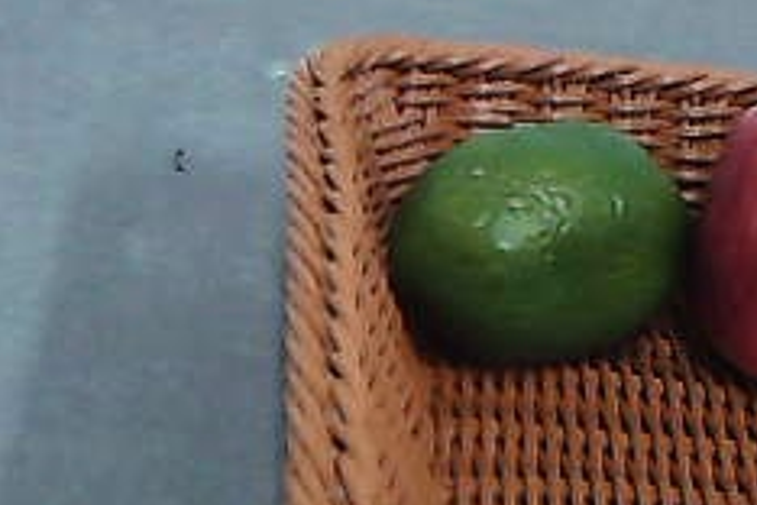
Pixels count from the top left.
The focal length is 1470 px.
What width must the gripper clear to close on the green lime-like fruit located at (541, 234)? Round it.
It measures about 7 centimeters.
